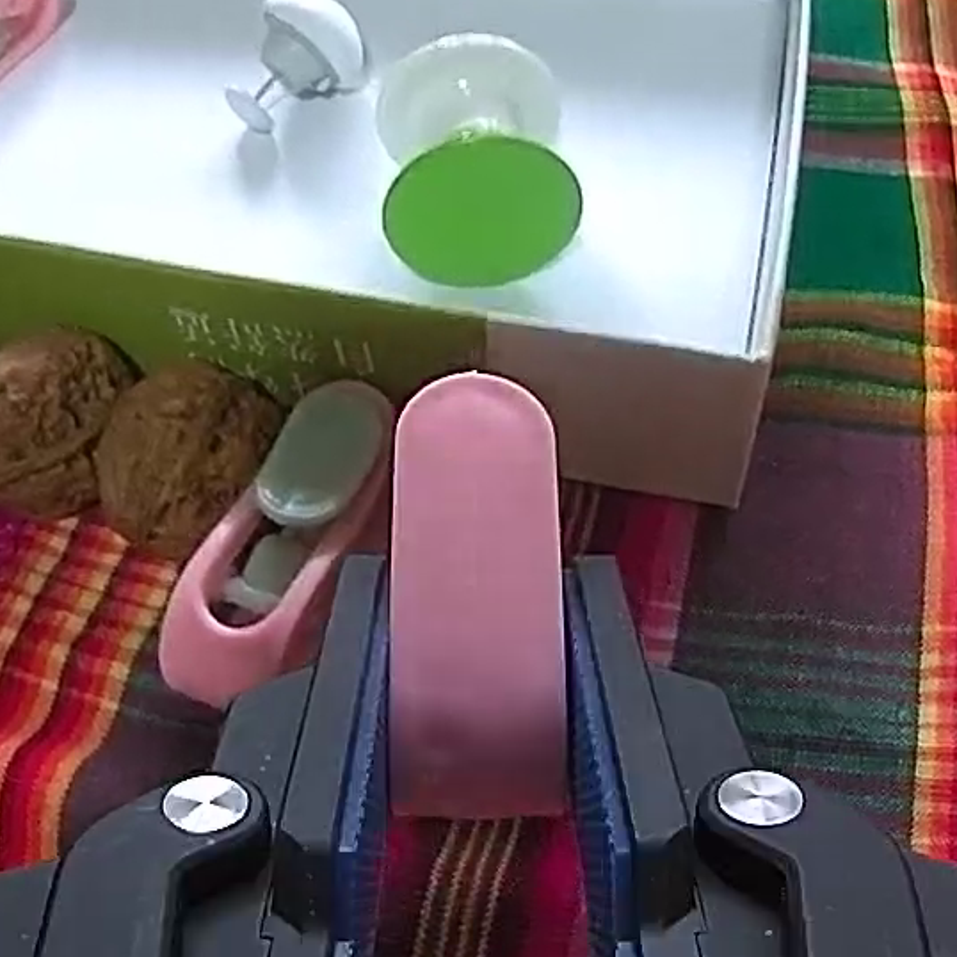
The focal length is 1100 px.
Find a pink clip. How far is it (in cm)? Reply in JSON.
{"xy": [477, 708], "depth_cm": 10.3}
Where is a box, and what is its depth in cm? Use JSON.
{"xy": [112, 203], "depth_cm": 22.0}
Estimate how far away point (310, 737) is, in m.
0.087
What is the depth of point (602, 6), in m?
0.251
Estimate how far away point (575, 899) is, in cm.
12.5
